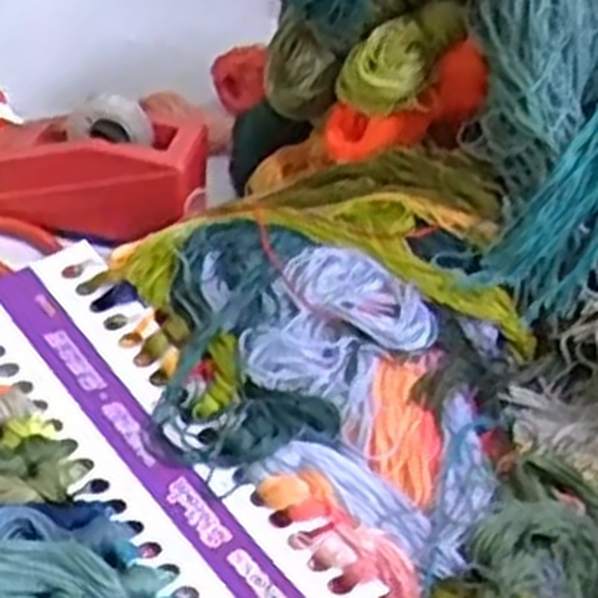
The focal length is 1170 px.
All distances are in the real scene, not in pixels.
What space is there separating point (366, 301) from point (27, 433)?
182mm

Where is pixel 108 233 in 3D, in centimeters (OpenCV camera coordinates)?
(-12.0, -4.1, 74.0)

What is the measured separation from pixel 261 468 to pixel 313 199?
215mm

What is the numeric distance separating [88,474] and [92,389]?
5.2cm

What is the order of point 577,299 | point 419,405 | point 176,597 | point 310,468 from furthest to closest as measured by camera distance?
point 577,299 → point 419,405 → point 310,468 → point 176,597

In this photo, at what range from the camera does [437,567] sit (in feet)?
1.660

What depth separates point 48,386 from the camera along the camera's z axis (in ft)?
1.723

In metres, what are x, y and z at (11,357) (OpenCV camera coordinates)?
(-0.133, 0.027, 0.536)

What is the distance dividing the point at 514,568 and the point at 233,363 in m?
0.158

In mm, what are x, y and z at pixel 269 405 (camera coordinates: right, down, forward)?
(-13, 48, 521)

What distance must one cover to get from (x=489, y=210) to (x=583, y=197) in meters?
0.050

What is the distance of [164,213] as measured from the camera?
719 millimetres

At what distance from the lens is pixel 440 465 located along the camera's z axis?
0.542 m

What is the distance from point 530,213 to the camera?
24.68 inches

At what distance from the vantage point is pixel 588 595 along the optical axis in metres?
0.547

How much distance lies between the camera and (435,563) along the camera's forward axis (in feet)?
1.660

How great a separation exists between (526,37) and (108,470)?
321 mm

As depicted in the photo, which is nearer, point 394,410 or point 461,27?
point 394,410

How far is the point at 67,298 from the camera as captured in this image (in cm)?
56.7

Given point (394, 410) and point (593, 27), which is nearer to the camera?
point (394, 410)

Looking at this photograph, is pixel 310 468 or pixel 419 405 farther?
pixel 419 405

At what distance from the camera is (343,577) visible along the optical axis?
46.7 cm

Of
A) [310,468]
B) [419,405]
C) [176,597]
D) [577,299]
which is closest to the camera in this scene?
[176,597]
